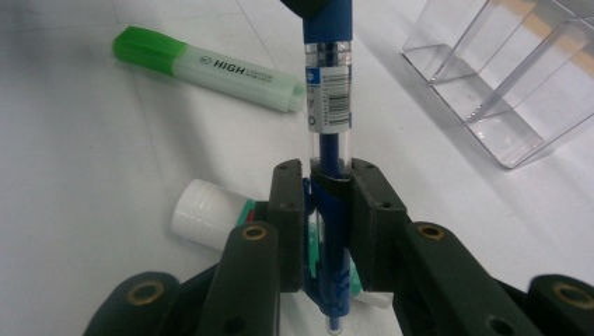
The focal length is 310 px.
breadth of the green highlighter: 2 cm
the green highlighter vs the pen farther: The green highlighter
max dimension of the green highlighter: 12 cm
